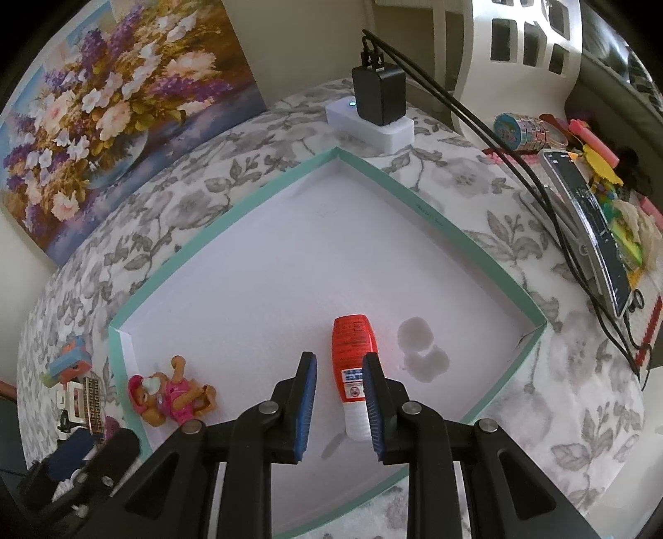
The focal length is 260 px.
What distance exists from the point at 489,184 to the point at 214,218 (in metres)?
0.292

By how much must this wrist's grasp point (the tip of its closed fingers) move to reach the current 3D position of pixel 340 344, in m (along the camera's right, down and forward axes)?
(0.002, -0.006, 0.018)

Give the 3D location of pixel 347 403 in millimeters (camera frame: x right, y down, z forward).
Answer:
(7, 64, 136)

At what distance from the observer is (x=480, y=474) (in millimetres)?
49

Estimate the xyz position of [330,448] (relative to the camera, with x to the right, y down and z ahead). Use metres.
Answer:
(-0.003, 0.099, 0.140)

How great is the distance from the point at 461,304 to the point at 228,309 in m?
0.177

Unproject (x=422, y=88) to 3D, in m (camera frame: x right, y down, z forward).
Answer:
(0.145, -0.343, 0.308)

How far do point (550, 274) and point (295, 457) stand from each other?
0.228 m

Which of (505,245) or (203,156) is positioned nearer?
(505,245)

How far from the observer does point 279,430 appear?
7.0cm

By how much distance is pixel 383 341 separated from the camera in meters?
0.163

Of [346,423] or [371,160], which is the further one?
[371,160]

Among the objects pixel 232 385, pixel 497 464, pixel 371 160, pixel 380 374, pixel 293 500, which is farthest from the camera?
pixel 371 160

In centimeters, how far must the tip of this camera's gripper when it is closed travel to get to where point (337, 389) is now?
3.7

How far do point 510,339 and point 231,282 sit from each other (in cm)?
22.2

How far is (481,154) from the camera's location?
230 mm

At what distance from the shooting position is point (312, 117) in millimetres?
303

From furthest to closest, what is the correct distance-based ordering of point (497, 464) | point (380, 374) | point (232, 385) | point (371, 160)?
point (371, 160) → point (232, 385) → point (380, 374) → point (497, 464)

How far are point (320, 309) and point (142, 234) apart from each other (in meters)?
0.282

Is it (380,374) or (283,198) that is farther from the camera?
(283,198)

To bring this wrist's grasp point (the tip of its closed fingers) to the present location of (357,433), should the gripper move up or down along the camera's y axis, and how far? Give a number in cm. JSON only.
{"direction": "down", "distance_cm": 4.7}

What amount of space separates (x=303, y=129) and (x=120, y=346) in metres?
0.338

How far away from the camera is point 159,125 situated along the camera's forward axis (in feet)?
0.904

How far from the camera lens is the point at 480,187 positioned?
20.8 cm

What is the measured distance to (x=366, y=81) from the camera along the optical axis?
0.183 meters

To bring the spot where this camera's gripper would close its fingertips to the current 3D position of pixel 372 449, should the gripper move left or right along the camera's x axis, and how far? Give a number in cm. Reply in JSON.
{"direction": "right", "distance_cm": 2.2}

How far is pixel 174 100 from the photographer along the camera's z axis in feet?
0.845
